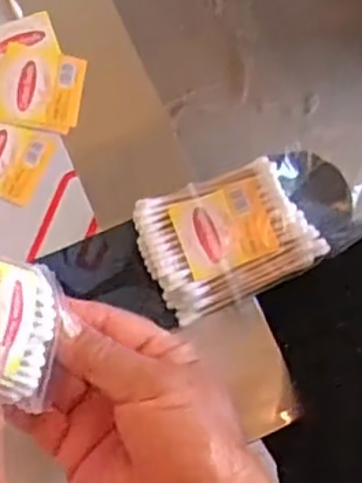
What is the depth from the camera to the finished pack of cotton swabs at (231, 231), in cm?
39.0
